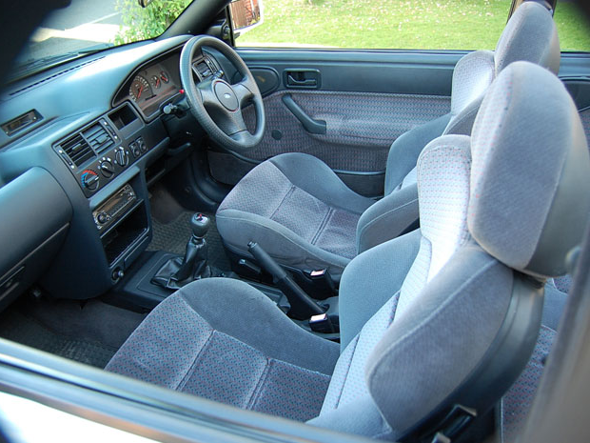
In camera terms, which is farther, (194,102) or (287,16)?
(287,16)

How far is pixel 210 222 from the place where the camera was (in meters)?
2.62

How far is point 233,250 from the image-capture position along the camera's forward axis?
6.56 ft

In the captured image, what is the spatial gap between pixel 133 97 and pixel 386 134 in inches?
43.6

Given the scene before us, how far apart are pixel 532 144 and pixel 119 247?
1.67 meters

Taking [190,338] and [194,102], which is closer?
[190,338]

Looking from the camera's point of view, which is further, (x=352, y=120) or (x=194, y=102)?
(x=352, y=120)

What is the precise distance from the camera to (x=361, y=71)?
2323mm

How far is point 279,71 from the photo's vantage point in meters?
2.45

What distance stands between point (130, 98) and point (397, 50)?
121 centimetres

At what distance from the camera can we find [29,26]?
0.71 m

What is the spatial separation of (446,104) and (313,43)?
76 cm

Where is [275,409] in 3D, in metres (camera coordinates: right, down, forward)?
(-0.05, 0.45, 1.22)

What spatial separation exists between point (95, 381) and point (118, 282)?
135cm

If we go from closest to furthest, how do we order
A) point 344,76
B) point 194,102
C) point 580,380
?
point 580,380 < point 194,102 < point 344,76

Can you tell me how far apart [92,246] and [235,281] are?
1.97 feet

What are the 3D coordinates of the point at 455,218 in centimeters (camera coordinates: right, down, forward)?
(26, 0, 85)

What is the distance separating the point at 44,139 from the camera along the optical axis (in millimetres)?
1595

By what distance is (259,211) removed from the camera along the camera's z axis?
200 cm

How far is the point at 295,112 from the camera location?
8.18 ft

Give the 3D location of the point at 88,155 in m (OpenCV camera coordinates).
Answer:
(-0.70, -0.22, 1.73)

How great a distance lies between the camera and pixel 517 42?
1.31 metres

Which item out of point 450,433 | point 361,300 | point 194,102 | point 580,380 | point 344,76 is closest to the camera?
point 580,380
